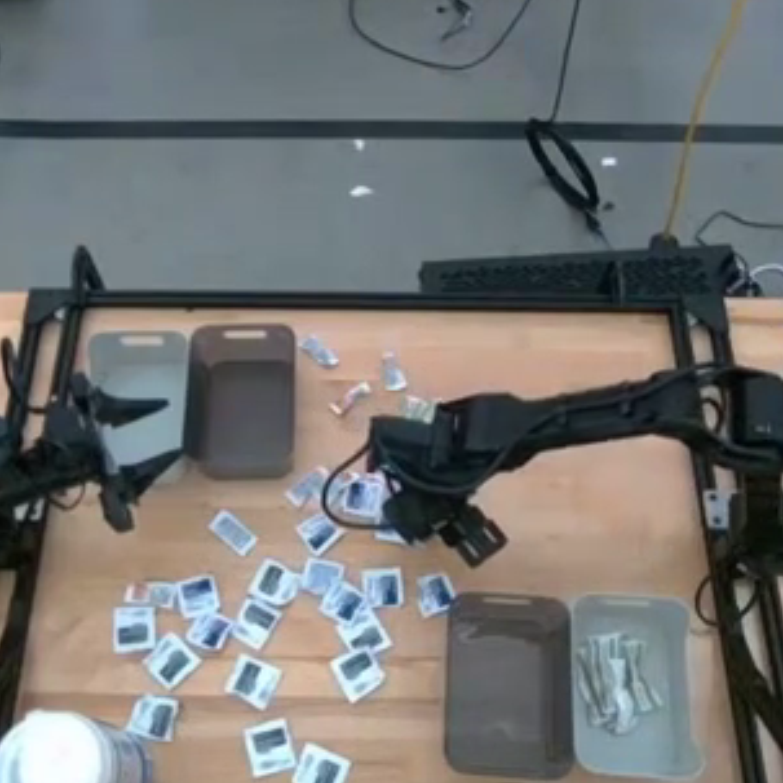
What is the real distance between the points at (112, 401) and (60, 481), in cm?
10.2
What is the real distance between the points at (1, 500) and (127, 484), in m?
0.14
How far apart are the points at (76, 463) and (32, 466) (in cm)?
5.2
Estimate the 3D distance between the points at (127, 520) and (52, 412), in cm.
13.5
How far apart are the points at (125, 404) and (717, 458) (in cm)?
60.7
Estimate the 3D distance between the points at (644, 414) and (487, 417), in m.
0.15
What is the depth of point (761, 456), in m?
0.69
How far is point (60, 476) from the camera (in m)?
0.87
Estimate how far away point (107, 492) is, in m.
0.85
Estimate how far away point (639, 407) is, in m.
0.72
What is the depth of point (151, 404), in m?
0.92
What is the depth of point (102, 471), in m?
0.89
